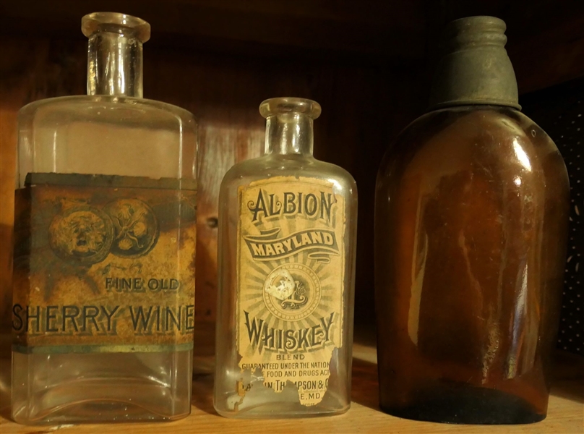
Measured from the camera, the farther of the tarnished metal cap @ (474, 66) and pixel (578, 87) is pixel (578, 87).
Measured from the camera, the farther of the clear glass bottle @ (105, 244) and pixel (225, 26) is pixel (225, 26).
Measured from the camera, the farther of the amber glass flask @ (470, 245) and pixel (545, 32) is pixel (545, 32).
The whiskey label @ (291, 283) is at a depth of 43 centimeters.
